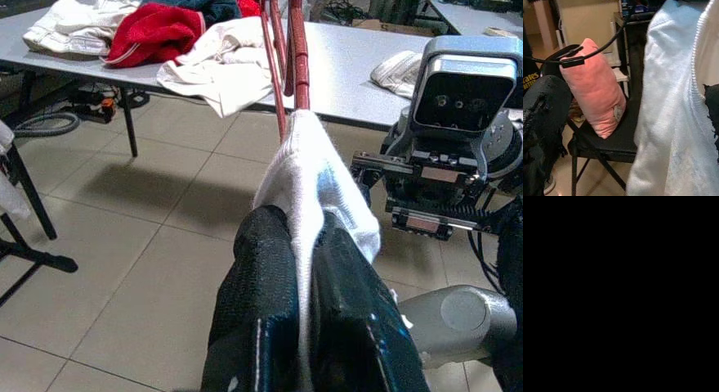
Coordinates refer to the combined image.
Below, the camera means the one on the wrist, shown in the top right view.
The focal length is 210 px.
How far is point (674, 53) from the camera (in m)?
0.175
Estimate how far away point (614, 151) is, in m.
0.784
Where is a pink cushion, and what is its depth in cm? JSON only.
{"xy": [594, 86], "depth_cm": 81.3}
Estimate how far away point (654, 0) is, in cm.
20.8
